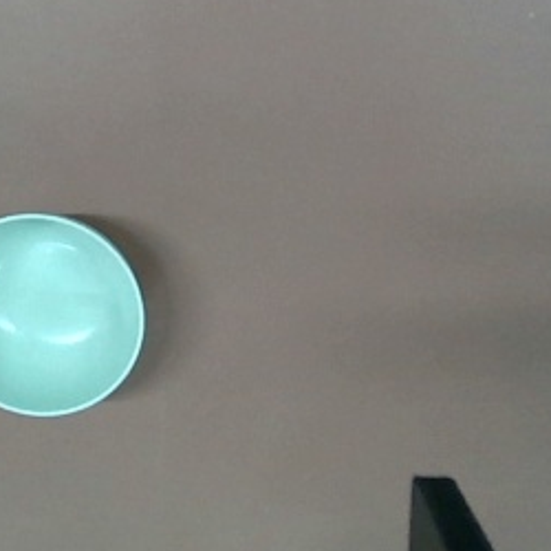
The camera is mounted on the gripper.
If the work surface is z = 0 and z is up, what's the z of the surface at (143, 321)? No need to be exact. Measured up from the work surface, the surface at (143, 321) is at 26 mm.
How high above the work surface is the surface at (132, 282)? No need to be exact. The surface at (132, 282) is 27 mm above the work surface.
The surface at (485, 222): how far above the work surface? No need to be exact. The surface at (485, 222) is 0 mm above the work surface.
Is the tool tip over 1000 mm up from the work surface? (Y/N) N
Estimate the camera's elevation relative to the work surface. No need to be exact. The camera is 561 mm above the work surface.
